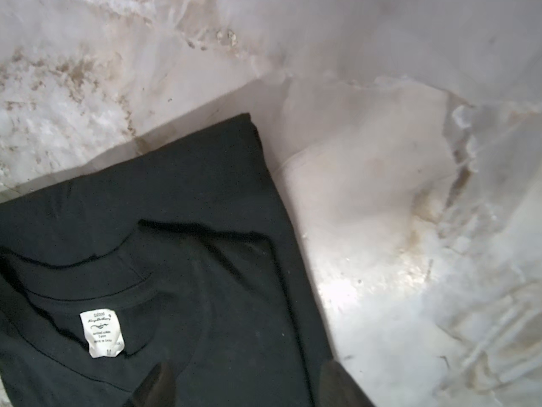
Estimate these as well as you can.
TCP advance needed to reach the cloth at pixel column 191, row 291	0.060 m
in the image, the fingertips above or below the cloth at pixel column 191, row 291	below
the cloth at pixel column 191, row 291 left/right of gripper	left
